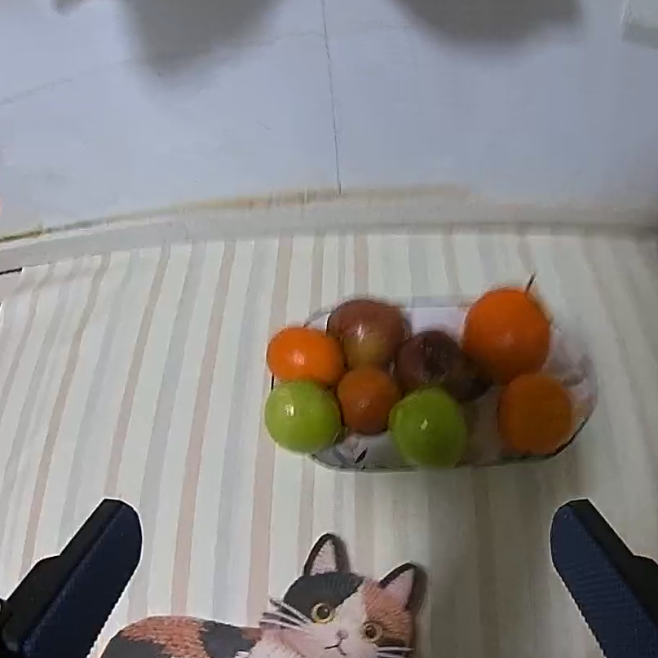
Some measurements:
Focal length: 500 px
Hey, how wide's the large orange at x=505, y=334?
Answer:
Around 7.6 centimetres.
